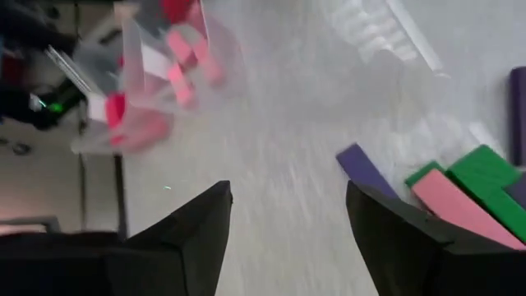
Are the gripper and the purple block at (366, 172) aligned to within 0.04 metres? No.
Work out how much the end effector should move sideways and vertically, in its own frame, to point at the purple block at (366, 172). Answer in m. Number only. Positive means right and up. 0.084, -0.051
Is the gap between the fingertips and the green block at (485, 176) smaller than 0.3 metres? Yes.
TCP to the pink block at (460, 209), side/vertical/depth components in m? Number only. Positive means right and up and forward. 0.133, -0.053, 0.069
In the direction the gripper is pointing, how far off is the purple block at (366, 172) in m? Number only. 0.127
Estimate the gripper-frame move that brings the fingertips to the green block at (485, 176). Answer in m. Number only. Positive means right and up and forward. 0.148, -0.029, 0.074
